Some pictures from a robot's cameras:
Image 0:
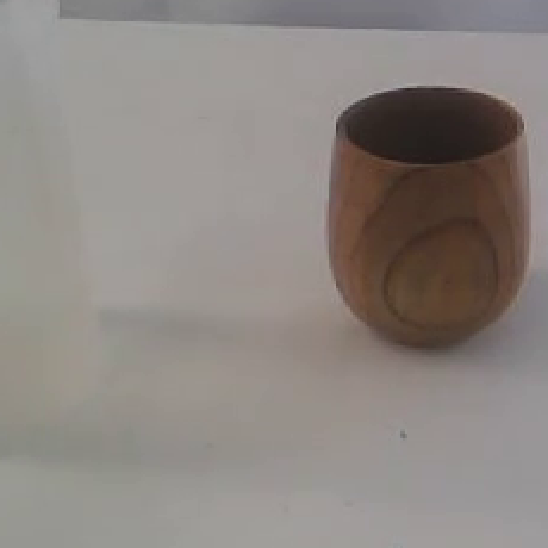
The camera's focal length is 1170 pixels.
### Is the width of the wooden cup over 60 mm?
yes

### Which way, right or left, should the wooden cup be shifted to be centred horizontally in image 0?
left

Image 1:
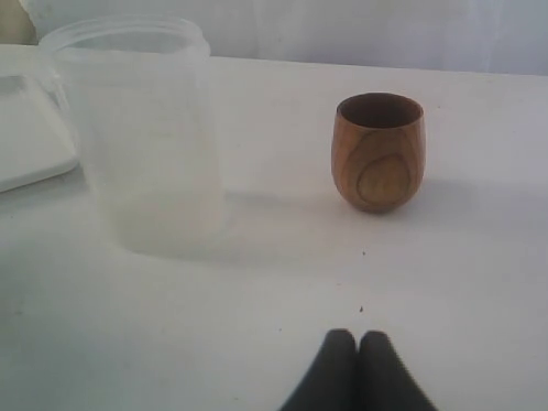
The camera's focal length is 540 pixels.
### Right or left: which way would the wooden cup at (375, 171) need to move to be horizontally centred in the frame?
left

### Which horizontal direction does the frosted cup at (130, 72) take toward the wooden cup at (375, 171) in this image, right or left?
right

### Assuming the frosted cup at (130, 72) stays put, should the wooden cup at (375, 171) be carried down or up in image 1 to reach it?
up

